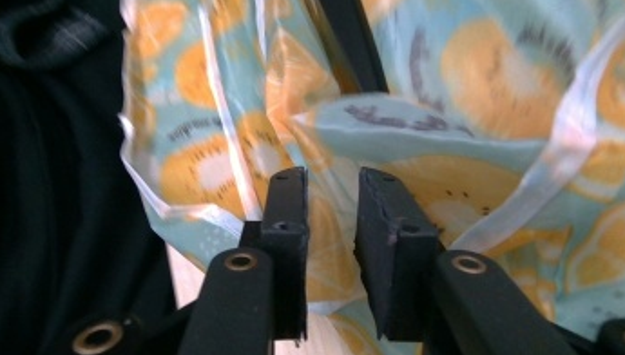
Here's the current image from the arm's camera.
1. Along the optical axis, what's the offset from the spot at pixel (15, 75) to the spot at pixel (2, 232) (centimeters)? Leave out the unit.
-4.0
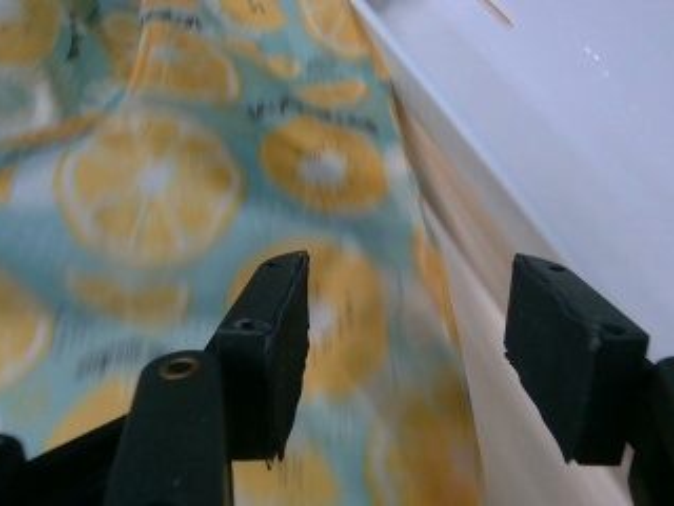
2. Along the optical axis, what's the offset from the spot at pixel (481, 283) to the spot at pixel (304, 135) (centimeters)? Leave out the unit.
3.6
